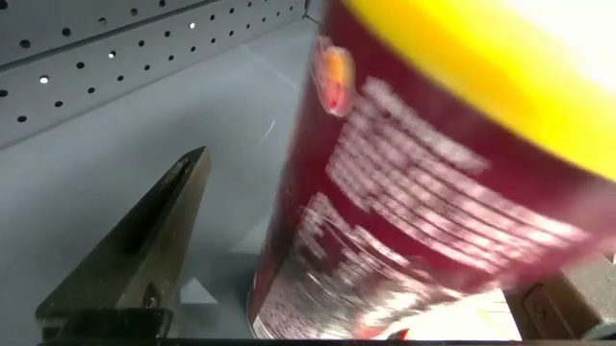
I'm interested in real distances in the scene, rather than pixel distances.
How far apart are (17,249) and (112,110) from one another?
4.68 inches

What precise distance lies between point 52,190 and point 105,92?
9.4 cm

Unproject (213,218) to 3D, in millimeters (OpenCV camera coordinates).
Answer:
(-67, 30, 224)

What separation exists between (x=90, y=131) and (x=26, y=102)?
1.63 inches

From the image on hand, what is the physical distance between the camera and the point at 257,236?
0.23 m

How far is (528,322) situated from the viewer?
0.09 metres

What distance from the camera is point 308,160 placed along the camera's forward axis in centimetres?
6.7

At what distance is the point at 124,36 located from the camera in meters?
0.24

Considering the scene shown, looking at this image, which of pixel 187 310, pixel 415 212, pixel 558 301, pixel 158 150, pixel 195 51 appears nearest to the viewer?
pixel 415 212

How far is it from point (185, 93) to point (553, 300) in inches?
11.20

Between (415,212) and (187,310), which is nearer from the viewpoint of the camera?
(415,212)

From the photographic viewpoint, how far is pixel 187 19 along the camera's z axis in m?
0.28

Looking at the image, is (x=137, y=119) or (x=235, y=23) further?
(x=235, y=23)

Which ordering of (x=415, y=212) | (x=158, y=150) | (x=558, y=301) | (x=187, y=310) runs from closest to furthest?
(x=415, y=212) → (x=558, y=301) → (x=187, y=310) → (x=158, y=150)

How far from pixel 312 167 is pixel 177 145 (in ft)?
0.69

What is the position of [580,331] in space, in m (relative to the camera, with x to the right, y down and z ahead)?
(0.063, 0.036, 0.071)

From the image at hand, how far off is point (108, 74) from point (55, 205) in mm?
112

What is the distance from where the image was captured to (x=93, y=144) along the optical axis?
23.2 cm

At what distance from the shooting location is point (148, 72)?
0.28 meters

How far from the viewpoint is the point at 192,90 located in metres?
0.28

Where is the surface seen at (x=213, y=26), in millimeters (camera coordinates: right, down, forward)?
(-90, -143, 298)

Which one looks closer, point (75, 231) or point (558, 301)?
point (558, 301)

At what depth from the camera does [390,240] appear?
61 millimetres
